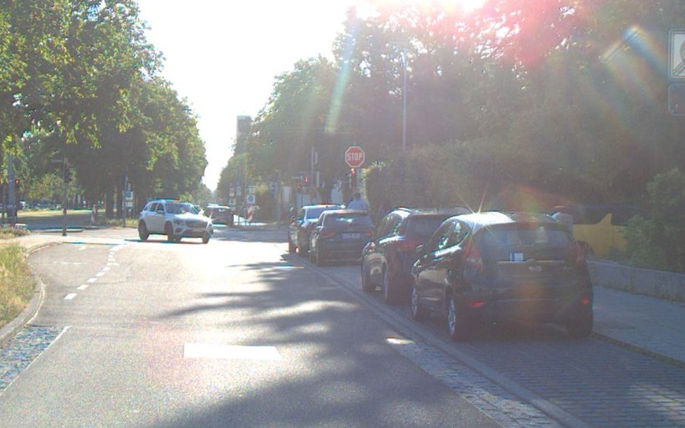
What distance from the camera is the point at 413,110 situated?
47361 mm

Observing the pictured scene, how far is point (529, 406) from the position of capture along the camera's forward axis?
10.1 meters

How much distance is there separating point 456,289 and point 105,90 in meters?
31.5

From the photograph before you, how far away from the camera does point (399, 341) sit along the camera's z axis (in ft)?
48.9

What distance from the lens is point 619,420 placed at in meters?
9.26

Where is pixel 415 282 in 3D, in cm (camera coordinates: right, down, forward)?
(102, 93, 1726)

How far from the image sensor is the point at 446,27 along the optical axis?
163 ft

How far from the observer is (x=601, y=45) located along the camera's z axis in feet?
96.4

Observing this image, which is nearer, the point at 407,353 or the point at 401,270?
the point at 407,353

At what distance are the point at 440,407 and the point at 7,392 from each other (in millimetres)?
3573

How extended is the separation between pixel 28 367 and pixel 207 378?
182 cm

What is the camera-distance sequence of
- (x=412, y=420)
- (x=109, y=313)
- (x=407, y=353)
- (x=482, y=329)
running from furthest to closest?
(x=109, y=313) → (x=482, y=329) → (x=407, y=353) → (x=412, y=420)

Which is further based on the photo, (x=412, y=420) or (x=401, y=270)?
(x=401, y=270)

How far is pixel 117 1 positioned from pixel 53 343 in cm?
3374

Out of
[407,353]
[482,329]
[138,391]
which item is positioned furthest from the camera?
[482,329]

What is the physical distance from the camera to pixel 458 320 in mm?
14472

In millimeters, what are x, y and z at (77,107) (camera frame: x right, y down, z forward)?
(-9993, -3823, 44648)

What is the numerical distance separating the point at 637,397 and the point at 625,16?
19.9 meters

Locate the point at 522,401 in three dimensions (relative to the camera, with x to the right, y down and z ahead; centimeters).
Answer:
(153, 153, 1045)

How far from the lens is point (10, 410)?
897cm

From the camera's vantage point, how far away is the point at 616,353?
13290 mm

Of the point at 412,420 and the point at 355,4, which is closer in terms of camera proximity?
the point at 412,420

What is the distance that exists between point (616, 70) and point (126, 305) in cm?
1535
